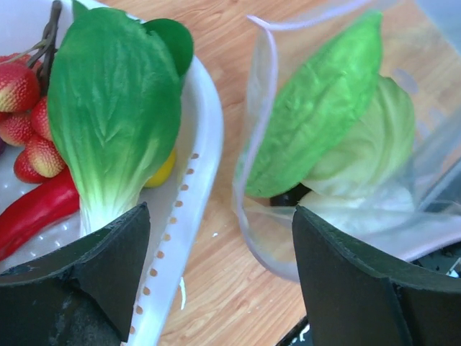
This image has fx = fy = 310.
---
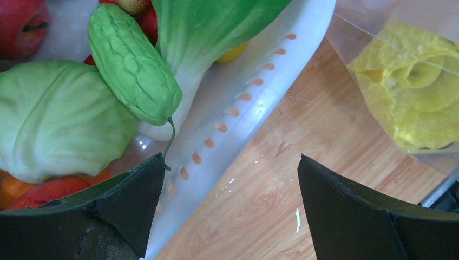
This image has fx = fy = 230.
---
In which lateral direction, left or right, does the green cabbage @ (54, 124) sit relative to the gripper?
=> left
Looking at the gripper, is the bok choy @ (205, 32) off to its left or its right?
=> left
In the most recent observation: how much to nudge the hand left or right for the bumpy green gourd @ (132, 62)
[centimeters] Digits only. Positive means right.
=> -6.1
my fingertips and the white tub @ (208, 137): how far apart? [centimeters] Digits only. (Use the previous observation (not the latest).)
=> 8.4
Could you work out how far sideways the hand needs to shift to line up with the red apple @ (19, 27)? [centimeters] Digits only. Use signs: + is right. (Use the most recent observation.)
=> -17.9
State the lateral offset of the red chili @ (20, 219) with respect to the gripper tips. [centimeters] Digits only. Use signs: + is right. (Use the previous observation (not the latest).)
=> -18.4
